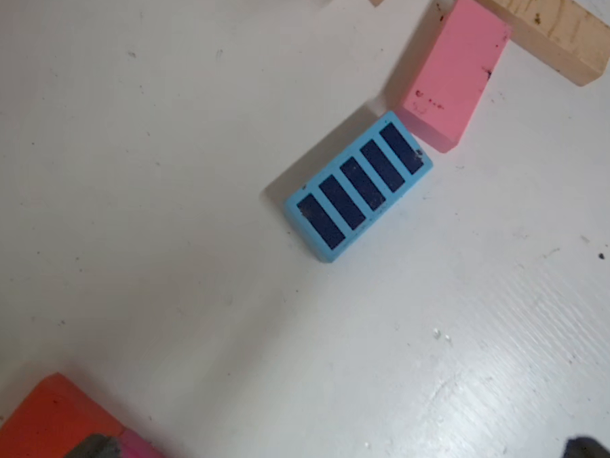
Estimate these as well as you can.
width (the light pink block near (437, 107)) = 2.7 centimeters
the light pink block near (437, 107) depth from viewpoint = 18.2 centimeters
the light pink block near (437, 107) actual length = 6.1 centimeters
